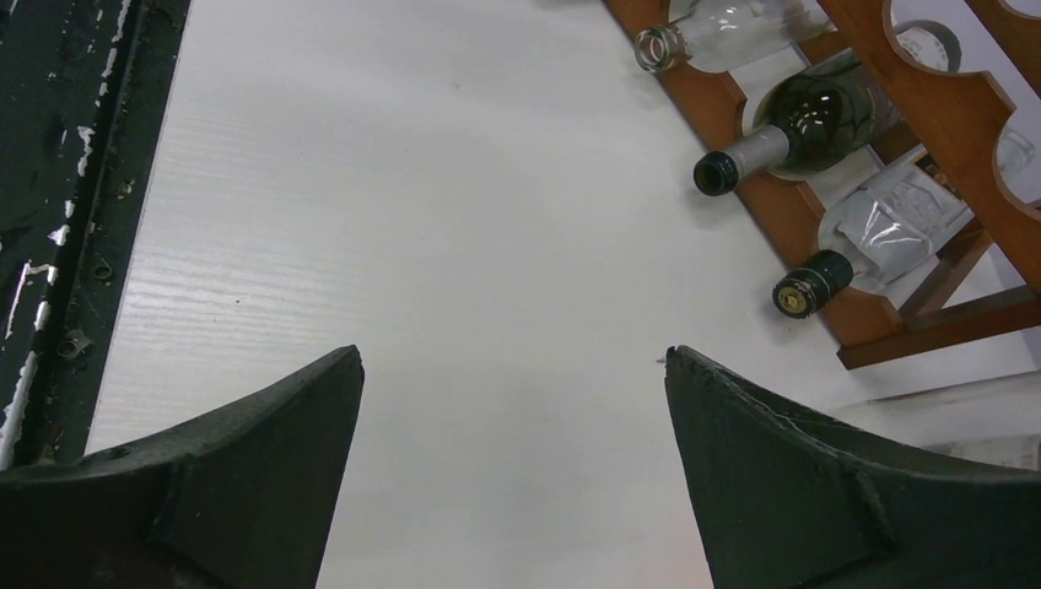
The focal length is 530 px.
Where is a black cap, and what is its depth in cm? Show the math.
Location: (804, 291)
Opposite edges: (781, 310), (844, 258)
Apparent span = sqrt((844 - 781)^2 + (310 - 258)^2) = 82 px
Real span ≈ 5.4 cm
Depth = focal length * real span / apparent span = 530 * 5.4 / 82 = 34.9 cm
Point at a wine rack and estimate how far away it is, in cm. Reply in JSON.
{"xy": [955, 107], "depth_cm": 27.5}
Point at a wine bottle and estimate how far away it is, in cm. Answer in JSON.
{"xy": [728, 31], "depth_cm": 37.6}
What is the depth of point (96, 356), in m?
0.205
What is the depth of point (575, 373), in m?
0.286
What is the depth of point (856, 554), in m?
0.066
